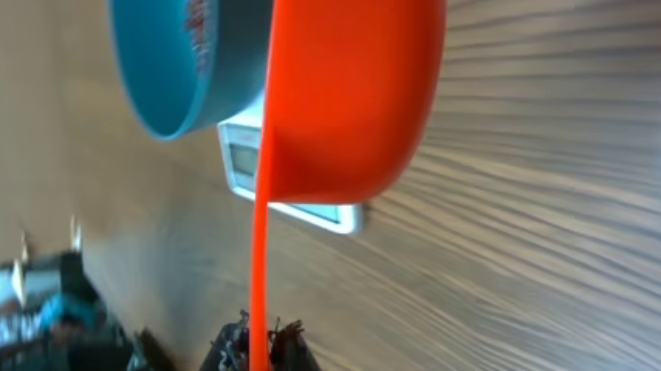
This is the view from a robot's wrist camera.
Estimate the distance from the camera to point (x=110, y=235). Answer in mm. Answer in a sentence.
The photo places point (x=110, y=235) at a depth of 840 mm.

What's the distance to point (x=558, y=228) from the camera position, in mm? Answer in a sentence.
Point (x=558, y=228) is at a depth of 232 mm.

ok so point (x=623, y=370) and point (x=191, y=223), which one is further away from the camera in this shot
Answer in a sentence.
From the camera's viewpoint, the farther of point (x=623, y=370) and point (x=191, y=223) is point (x=191, y=223).

